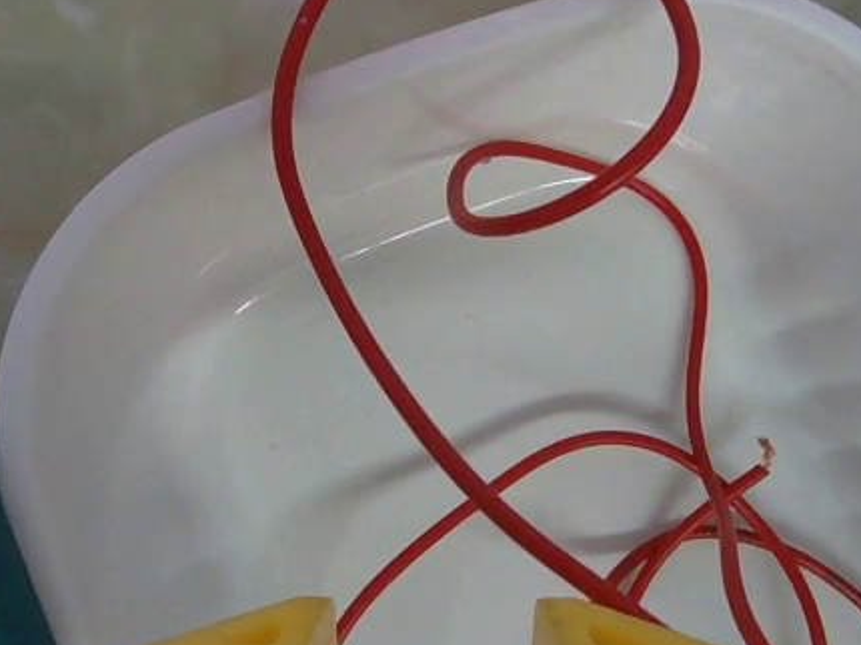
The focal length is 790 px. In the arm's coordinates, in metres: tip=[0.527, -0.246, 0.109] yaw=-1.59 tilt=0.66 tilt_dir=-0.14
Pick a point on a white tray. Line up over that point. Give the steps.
White tray: at (145, 321)
Going straight down, the gripper lands at: (399, 526)
Gap right in the image ≈ -0.049 m
Gap up in the image ≈ 0.039 m
Image right, in the arm's axes = (cos(yaw), sin(yaw)) = (cos(-1.59), sin(-1.59)) = (-0.019, -1.000)
Image up, in the arm's axes = (-sin(yaw), cos(yaw)) = (1.000, -0.019)
Move = gap right × image right + gap up × image up = -0.049 × (-0.019, -1.000) + 0.039 × (1.000, -0.019) = (0.040, 0.048) m
Target = tip + move = (0.527, -0.246) + (0.040, 0.048) = (0.567, -0.198) m
Distance to move = √(0.040² + 0.048²) = 0.062 m
Lined up already (within 0.02 m)? 0.062 ≥ 0.02, so no
